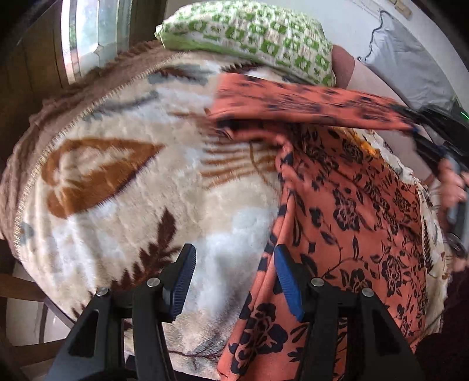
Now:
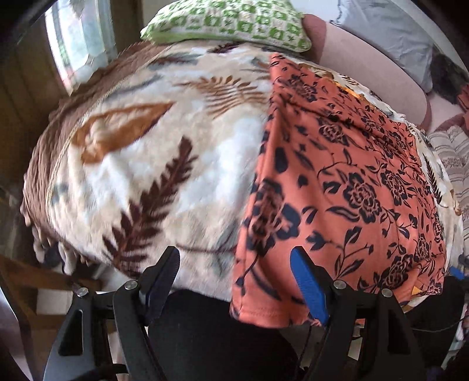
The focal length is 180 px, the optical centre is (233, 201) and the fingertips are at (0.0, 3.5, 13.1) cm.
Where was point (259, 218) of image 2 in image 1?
[247, 345]
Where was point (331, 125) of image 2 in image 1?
[347, 203]
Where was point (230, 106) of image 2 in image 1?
[234, 174]
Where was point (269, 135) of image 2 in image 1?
[278, 242]
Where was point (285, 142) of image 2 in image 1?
[294, 247]
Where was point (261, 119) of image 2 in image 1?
[271, 212]
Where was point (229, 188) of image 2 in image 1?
[214, 300]
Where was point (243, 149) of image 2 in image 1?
[240, 254]
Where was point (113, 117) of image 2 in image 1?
[87, 151]
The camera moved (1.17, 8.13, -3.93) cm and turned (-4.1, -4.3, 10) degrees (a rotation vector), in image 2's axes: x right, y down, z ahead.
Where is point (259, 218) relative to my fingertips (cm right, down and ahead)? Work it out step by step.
Match in image 1: (247, 345)
Lens distortion: too large to triangulate
Depth: about 15.1 cm
Right of the camera = (x - centre x) * depth / focal length = (259 - 233) * 15.1 / 180 = 2.2 cm
Down from the camera = (y - centre y) * depth / focal length = (218 - 201) * 15.1 / 180 = 1.4 cm
Offset = (right, down, depth) - fingertips = (2.2, 1.4, 15.1) - (0.0, 3.5, 13.1) = (2.2, -2.1, 2.0) cm
Would the fingertips close on that exact spot? no
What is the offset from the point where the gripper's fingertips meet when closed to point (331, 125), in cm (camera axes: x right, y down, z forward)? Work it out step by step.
Match in image 1: (347, 203)
Lens distortion: too large to triangulate
Depth: about 23.9 cm
Right of the camera: about 15.7 cm
Down from the camera: about -12.2 cm
Offset = (right, down, depth) - fingertips = (15.7, -12.2, 23.9) - (0.0, 3.5, 13.1) = (15.7, -15.7, 10.8) cm
Would the fingertips close on that exact spot? no
